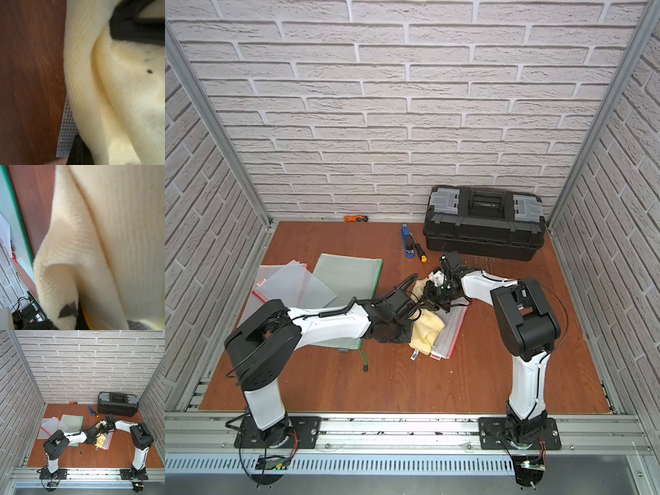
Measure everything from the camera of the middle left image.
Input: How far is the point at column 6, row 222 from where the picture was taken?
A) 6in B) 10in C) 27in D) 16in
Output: B) 10in
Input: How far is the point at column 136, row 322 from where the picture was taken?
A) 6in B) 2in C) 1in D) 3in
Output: D) 3in
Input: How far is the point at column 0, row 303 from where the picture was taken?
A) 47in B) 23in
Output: B) 23in
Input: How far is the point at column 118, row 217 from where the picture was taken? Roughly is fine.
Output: 2in
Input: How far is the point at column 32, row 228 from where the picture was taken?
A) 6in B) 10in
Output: A) 6in
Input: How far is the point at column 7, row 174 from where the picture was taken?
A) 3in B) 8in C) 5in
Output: C) 5in
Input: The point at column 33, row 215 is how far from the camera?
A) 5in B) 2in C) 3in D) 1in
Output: A) 5in
